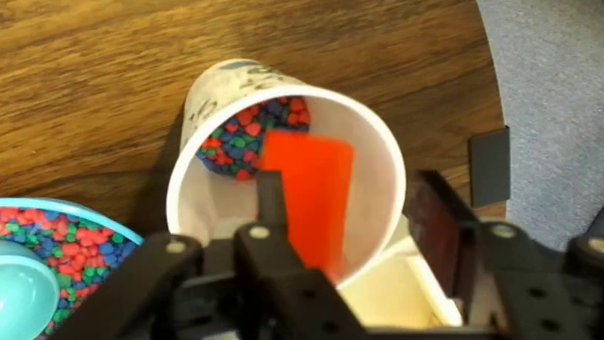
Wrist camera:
Pick the farther one: pixel <369, 34> or pixel <347, 247>. Tell me briefly.
I think pixel <369, 34>.
Pick the farther one: pixel <85, 252> or pixel <462, 87>. Tell me briefly.
I think pixel <462, 87>.
Pick the farther one: pixel <108, 281> or pixel <464, 252>. Tell me briefly.
I think pixel <464, 252>.
What's the distance from my viewpoint to pixel <514, 16>? Tell me briefly.
It's about 91.9 centimeters away.
Roughly how far is pixel <369, 34> from pixel <464, 252> in the actual scene? Tell me briefly.
It comes to 19.5 centimeters.
